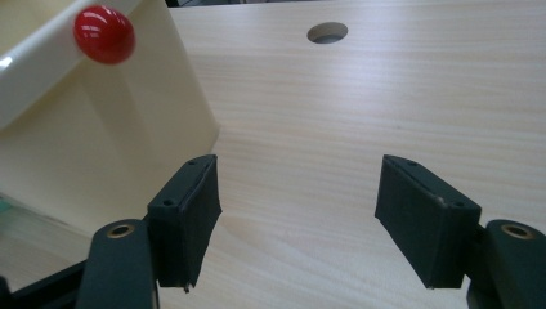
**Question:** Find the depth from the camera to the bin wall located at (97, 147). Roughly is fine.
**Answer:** About 15cm from the camera.

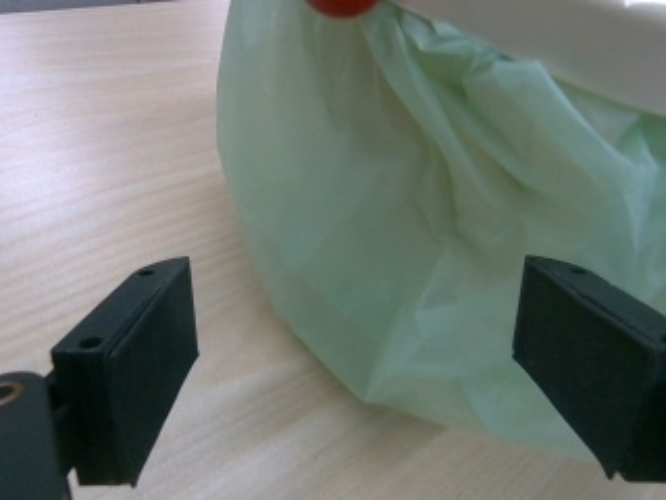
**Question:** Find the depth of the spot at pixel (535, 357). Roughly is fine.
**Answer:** About 9cm from the camera.

